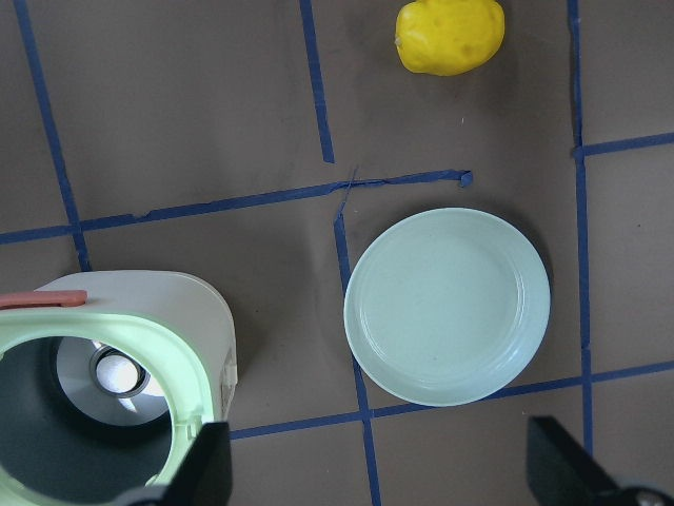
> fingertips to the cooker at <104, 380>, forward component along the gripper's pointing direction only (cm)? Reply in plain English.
Along the tool axis, the cooker at <104, 380> sits beyond the tool tip by 25.6 centimetres.
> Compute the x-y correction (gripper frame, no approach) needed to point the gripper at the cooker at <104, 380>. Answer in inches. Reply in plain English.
To line the gripper up with the cooker at <104, 380> in its own frame, it should move 8.5 inches to the left and 3.0 inches down.
